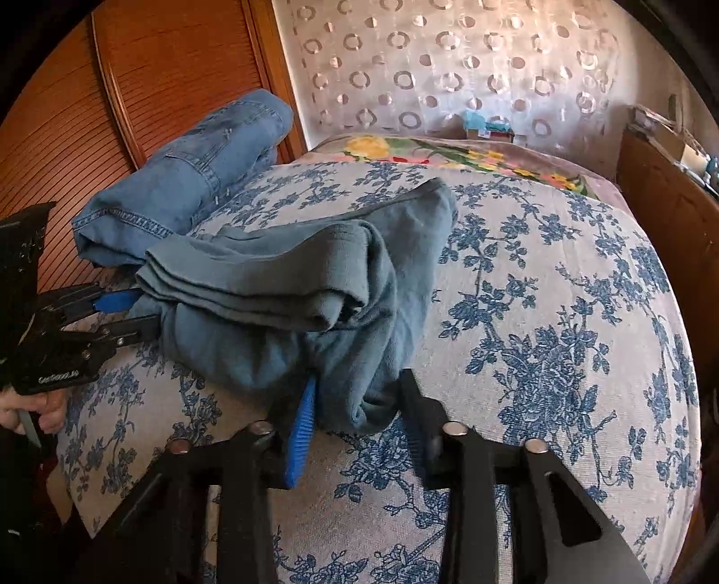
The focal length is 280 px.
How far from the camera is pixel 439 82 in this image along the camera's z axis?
1.300 m

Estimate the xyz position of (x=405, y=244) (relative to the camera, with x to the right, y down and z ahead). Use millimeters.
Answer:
(27, -35, 153)

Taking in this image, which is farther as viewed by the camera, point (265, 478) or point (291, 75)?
point (291, 75)

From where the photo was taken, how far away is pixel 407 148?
3.350 feet

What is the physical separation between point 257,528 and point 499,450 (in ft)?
0.230

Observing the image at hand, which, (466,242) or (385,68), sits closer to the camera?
(466,242)

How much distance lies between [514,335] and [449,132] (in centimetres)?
192.0

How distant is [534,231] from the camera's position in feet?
0.602

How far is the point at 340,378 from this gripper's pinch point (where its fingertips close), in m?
0.024

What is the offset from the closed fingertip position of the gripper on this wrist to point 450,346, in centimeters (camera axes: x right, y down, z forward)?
(4.6, -1.6, 0.6)

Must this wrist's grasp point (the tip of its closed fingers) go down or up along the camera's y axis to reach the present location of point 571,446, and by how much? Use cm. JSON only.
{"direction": "down", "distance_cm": 2.9}

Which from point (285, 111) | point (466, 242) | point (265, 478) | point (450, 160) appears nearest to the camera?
point (265, 478)

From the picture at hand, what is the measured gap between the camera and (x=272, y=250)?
0.632 feet

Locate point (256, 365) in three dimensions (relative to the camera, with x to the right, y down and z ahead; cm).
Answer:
(-4.9, 2.9, 12.6)

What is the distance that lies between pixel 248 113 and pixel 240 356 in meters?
0.292

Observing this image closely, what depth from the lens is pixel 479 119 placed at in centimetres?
134.6

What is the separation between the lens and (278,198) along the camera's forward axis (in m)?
0.280

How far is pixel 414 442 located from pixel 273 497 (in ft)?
0.235

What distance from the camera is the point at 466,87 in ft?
4.133

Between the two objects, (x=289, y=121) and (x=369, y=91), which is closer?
(x=289, y=121)

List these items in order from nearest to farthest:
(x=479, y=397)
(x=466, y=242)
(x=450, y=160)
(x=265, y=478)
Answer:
1. (x=265, y=478)
2. (x=479, y=397)
3. (x=466, y=242)
4. (x=450, y=160)

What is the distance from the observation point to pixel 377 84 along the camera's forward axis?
144.8 cm

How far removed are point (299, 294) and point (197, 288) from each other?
78 mm

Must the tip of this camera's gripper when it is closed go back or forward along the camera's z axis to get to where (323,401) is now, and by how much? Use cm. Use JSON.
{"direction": "back", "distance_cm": 2.1}

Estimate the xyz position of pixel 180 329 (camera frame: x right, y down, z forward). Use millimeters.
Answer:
(-107, 14, 143)

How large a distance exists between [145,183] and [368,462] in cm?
30.0

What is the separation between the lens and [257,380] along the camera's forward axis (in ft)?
0.404
